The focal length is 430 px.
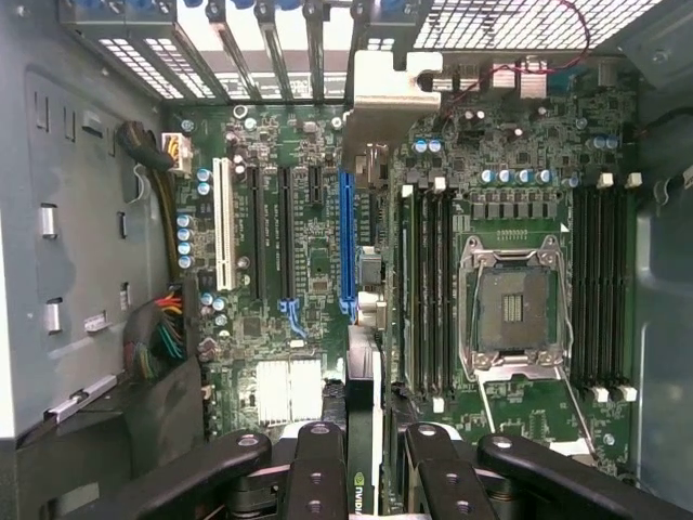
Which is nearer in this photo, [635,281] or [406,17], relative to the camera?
[406,17]

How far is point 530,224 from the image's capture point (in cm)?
29.7

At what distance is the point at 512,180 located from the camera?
295mm

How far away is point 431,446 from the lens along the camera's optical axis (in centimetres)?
9.9

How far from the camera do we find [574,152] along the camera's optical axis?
0.970 ft

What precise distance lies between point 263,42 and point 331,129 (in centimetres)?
9.5

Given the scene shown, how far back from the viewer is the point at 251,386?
0.970 feet

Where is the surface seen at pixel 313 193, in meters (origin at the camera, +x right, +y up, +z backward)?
(-0.021, 0.047, -0.282)

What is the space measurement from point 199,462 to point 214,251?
214mm

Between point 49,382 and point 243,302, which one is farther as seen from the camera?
point 243,302

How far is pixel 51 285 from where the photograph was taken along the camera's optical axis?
6.67 inches

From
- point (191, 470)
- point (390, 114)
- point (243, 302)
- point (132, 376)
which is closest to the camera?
point (191, 470)

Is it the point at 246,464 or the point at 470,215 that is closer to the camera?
the point at 246,464

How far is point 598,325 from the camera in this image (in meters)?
0.304

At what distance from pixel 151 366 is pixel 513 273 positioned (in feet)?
0.779

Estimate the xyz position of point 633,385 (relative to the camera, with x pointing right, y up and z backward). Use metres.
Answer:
(0.209, -0.087, -0.306)

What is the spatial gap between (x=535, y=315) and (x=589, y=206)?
8.5cm

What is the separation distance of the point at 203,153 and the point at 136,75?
0.064 m

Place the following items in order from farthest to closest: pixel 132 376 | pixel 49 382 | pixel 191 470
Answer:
pixel 132 376 → pixel 49 382 → pixel 191 470

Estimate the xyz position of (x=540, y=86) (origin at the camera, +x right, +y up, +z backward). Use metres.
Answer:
(0.122, 0.112, -0.264)

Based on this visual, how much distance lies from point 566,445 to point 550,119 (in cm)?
21.6

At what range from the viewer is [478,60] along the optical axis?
10.39 inches

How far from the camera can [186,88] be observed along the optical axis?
25.4 cm
